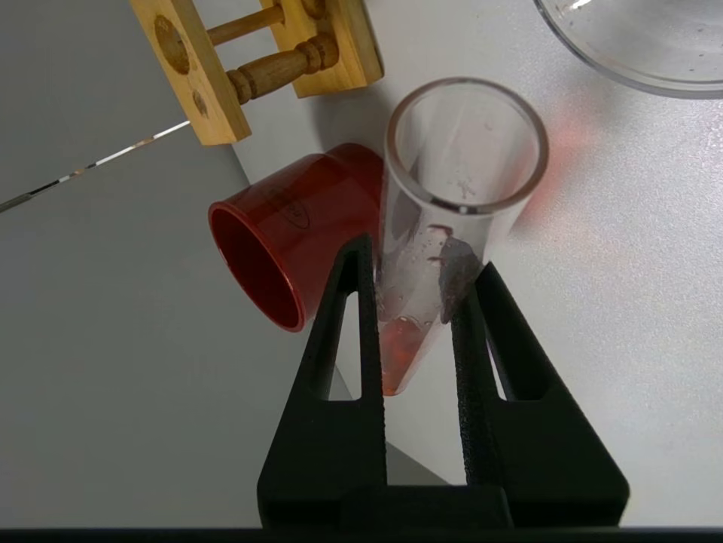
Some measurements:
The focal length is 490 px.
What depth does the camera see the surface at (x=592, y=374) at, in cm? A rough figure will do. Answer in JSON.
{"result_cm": 25}
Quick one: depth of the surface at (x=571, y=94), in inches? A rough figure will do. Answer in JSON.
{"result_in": 7}
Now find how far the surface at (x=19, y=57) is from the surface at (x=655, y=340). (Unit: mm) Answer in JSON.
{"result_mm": 421}
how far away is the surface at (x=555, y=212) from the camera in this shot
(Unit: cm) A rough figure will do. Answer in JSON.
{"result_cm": 21}
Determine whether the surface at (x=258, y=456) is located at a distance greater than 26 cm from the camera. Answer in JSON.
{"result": true}
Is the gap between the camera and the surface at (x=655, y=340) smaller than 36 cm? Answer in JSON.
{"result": true}
